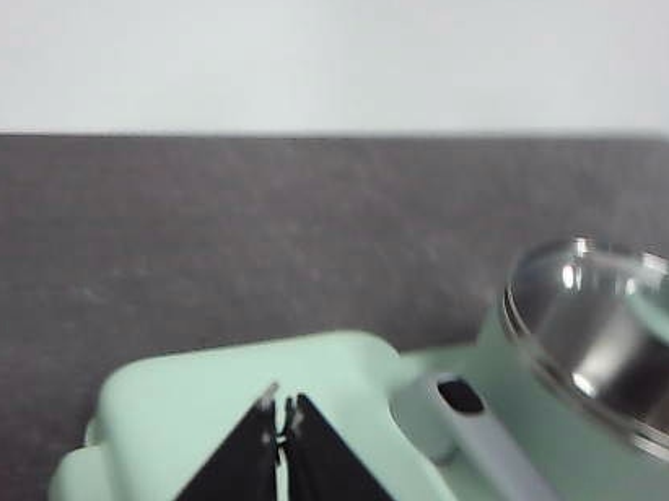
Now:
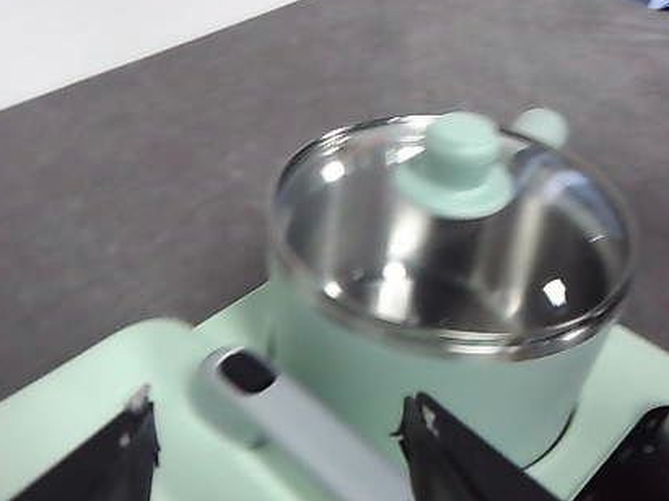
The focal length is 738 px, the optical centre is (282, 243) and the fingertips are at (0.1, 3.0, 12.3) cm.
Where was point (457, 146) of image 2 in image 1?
out of view
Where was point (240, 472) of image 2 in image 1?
[421, 476]
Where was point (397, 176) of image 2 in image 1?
[630, 296]
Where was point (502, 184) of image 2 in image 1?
out of view
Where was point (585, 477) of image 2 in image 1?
out of view
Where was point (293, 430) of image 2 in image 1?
[490, 454]
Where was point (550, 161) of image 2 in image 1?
out of view
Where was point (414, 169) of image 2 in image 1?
[646, 296]
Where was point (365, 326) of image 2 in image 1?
[568, 397]
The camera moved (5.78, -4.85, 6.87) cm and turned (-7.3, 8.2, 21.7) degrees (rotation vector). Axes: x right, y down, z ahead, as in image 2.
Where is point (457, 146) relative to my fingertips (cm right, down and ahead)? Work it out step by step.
In image 1: out of view, so can't triangulate
Depth: about 29.8 cm
Right of the camera = (x - centre x) * depth / focal length = (457 - 282) * 29.8 / 738 = 7.1 cm
Down from the camera = (y - centre y) * depth / focal length = (146 - 243) * 29.8 / 738 = -3.9 cm
From the fingertips = (right, down, depth) - fingertips = (7.1, -3.9, 29.8) - (0.1, 3.0, 12.3) = (7.0, -6.9, 17.5) cm
Between the fingers? no
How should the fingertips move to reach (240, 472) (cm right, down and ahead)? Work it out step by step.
In image 1: (421, 476)
Lens distortion: small
Corrected for the turn = (421, 476) rotated by (7.3, -8.2, -21.7) degrees = (369, 329)
Disparity in y = 329 - 472 = -143 px
Pixels from centre = 329 - 243 = 86 px
Depth = (focal length * move down - pixels from centre * move ahead) / disparity = (738 * (-4.85) - 86 * 6.87) / (-143) = (-3579.3 - 590.82) / (-143) = -4170.12 / (-143) = 29.2 cm
Right of the camera = (x - centre x) * depth / focal length = (240 - 282) * 29.2 / 738 = -1.7 cm
Down from the camera = (y - centre y) * depth / focal length = (472 - 243) * 29.2 / 738 = 9.1 cm
From the fingertips = (right, down, depth) - fingertips = (-1.7, 9.1, 29.2) - (0.1, 3.0, 12.3) = (-1.8, 6.1, 16.9) cm
Between the fingers? no
